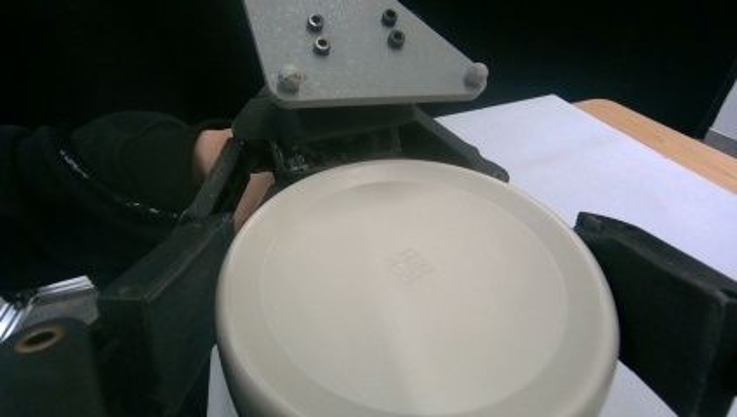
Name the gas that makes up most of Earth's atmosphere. Nitrogen
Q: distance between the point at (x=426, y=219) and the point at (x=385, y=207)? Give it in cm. 1.0
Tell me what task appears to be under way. Gripping a round object
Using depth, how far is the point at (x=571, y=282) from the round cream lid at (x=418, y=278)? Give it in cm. 3.0
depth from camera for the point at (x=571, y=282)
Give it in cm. 7.3
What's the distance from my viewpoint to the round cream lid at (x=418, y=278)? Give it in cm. 7.4
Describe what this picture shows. A round cream-coloured object with a small square mark on its flat face sits between the black jaws of a gripper, with a white sheet on a wooden table and a dark-sleeved arm behind it.
